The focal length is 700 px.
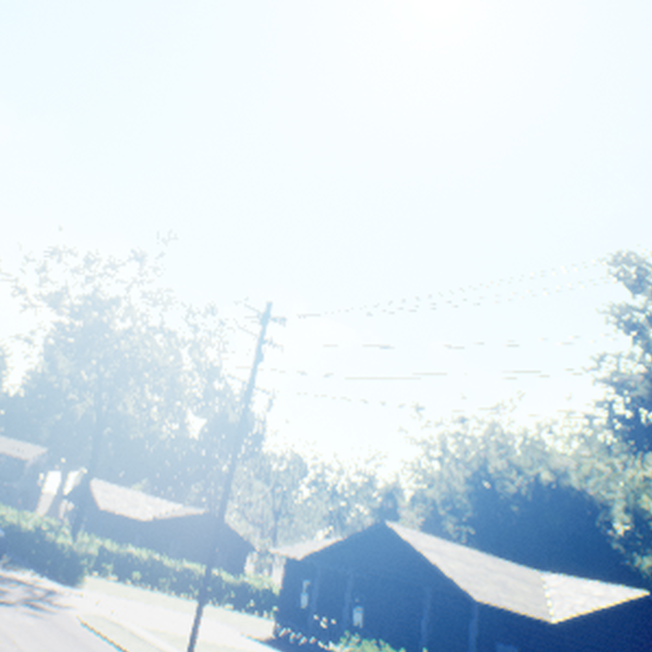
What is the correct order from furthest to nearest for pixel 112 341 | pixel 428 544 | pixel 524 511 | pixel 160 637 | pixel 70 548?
pixel 524 511 → pixel 112 341 → pixel 70 548 → pixel 428 544 → pixel 160 637

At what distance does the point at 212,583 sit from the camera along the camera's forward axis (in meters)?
60.5

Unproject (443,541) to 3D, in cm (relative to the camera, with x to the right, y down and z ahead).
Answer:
(509, 955, 3689)

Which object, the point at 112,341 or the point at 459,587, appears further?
the point at 112,341

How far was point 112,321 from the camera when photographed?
5228 centimetres

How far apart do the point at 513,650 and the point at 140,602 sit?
816 inches

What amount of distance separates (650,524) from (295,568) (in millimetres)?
42536

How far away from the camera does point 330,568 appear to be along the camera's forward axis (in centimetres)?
4391

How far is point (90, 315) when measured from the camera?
183 ft

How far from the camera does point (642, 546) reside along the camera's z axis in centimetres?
8277

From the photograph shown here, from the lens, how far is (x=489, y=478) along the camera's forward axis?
223ft

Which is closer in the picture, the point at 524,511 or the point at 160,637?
the point at 160,637

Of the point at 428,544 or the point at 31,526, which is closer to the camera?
the point at 428,544

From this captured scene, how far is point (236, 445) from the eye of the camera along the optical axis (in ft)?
80.3

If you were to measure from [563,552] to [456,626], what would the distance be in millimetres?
31613

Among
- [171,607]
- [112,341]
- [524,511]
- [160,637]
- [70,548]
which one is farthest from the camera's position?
[524,511]

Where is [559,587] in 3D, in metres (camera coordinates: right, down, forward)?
(10.37, 11.48, 37.79)

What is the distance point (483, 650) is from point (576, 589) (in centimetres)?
521

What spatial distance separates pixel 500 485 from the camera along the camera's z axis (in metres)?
69.9

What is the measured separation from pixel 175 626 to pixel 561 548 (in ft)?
131

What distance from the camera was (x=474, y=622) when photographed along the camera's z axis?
30.8 meters

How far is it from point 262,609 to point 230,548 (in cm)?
836

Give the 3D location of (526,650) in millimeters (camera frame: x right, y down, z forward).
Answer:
(7993, 13060, 34654)
